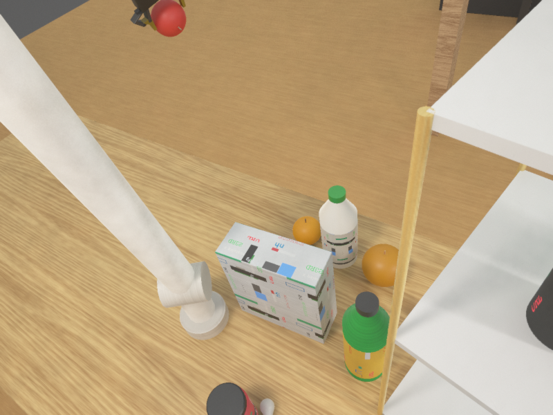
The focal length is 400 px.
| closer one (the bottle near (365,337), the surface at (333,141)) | The bottle near (365,337). |
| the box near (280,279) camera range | 58.0 cm. |
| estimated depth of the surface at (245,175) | 100.7 cm. |
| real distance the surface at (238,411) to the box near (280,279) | 18.8 cm. |
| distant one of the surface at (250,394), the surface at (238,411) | The surface at (250,394). |
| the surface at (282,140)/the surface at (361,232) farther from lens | The surface at (282,140). |
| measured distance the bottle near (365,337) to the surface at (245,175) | 57.5 cm. |
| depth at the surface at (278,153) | 225.1 cm. |
